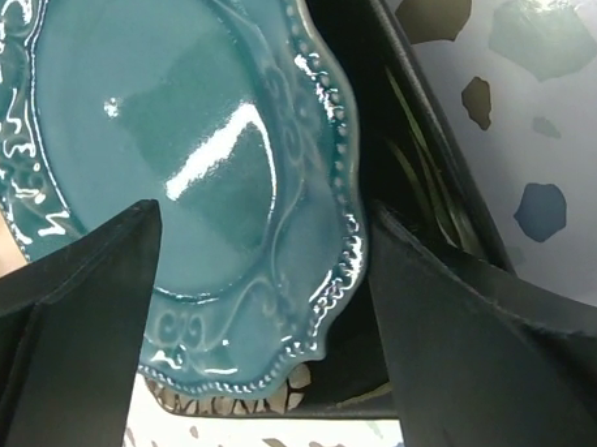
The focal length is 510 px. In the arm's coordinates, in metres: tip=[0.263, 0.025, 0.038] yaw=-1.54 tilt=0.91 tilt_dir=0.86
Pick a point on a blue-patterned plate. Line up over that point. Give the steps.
Blue-patterned plate: pixel (147, 59)
Where the gripper would land: (280, 201)
Error right in the picture ≈ -0.063 m
Error up in the picture ≈ 0.037 m
Picture right, in the arm's axes = (cos(yaw), sin(yaw)) = (cos(-1.54), sin(-1.54)) = (0.031, -1.000)
Picture up, in the arm's axes = (-sin(yaw), cos(yaw)) = (1.000, 0.031)
Move = error right × picture right + error up × picture up = -0.063 × (0.031, -1.000) + 0.037 × (1.000, 0.031) = (0.035, 0.064) m
Goal = tip + move = (0.263, 0.025) + (0.035, 0.064) = (0.298, 0.089) m
Length of the move = √(0.035² + 0.064²) = 0.073 m
Lined up to begin with (within 0.02 m)? 0.073 ≥ 0.02, so no
